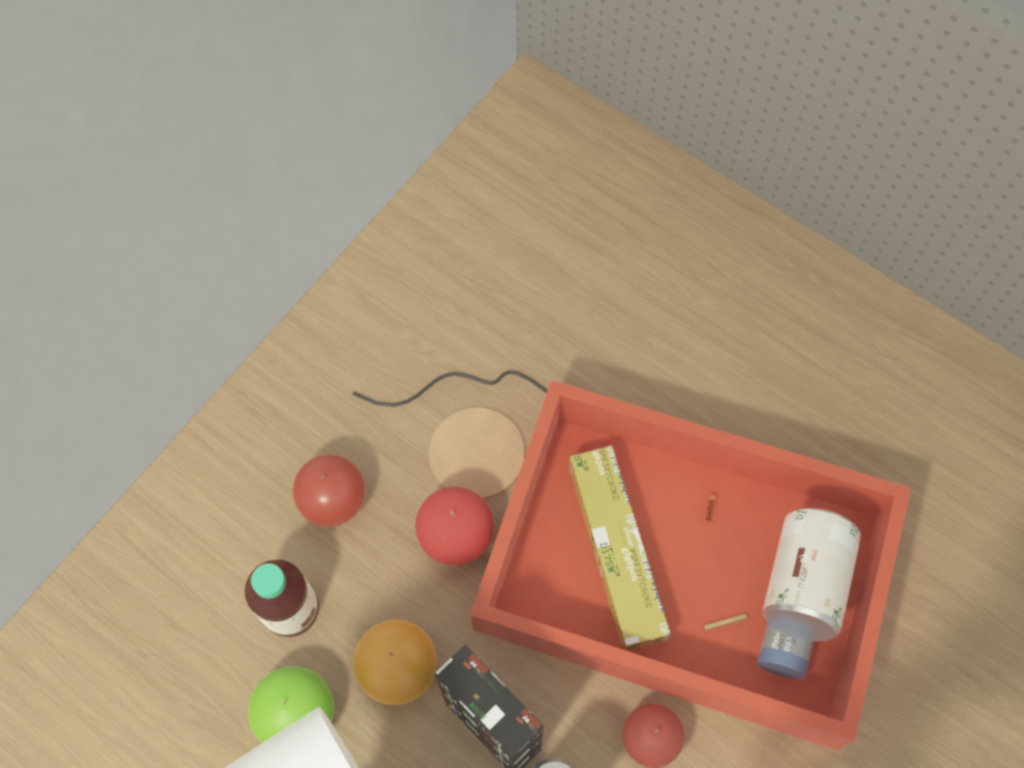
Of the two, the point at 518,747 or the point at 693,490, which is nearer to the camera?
the point at 518,747

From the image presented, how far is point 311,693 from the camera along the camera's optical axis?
1.21m

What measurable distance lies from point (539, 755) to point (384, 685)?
0.17 m

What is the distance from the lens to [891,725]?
4.129 feet

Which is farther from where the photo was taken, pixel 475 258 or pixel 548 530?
pixel 475 258

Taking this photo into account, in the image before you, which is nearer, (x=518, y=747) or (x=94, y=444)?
(x=518, y=747)

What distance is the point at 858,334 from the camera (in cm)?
142.1

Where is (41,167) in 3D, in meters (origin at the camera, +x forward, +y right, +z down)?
(2.574, -0.958, -0.441)

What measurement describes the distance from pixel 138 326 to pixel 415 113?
2.328ft

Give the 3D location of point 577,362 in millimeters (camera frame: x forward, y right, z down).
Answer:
(1412, 73, -24)

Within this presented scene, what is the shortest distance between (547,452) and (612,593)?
0.585 feet

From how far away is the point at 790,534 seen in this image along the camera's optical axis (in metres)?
1.22

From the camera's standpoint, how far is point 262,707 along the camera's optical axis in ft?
3.94

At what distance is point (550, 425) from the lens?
4.306ft

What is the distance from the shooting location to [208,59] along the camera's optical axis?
2671 millimetres

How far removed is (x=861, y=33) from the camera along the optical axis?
1.17m

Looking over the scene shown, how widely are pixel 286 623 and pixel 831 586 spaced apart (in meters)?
0.53
